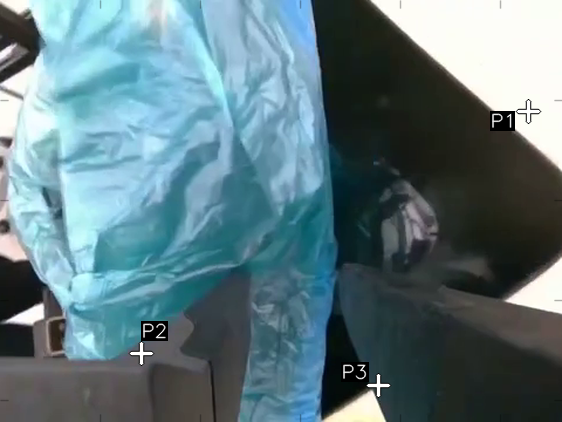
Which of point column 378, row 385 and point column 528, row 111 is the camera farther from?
Point column 528, row 111
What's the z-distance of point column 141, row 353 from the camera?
5.9 centimetres
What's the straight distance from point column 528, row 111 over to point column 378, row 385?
34.5 centimetres
